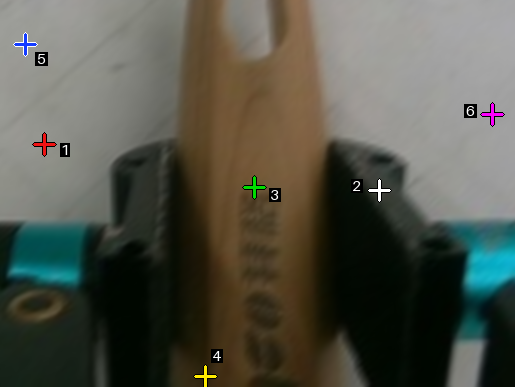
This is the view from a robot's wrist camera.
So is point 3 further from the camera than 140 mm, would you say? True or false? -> False
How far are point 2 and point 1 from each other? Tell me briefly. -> Approximately 63 mm.
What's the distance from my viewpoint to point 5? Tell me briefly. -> The camera is 120 mm from point 5.
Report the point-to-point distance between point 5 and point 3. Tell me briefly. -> Just about 63 mm.
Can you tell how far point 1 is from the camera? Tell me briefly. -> 114 mm from the camera.
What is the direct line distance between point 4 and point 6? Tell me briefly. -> The distance is about 78 mm.
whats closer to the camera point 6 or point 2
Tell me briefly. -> Point 2 is nearer the lens.
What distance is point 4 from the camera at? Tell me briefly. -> Depth: 75 mm.
